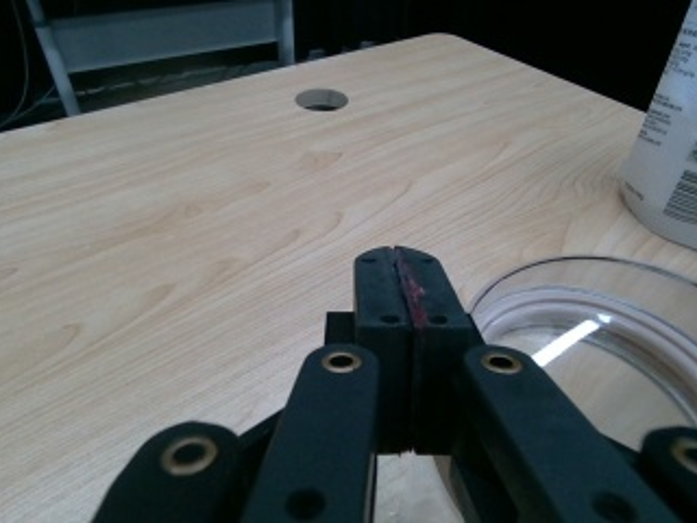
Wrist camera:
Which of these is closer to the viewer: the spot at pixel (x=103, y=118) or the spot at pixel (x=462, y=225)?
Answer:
the spot at pixel (x=462, y=225)
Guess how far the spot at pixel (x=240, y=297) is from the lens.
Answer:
about 10.2 inches
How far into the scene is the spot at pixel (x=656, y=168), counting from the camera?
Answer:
about 11.8 inches
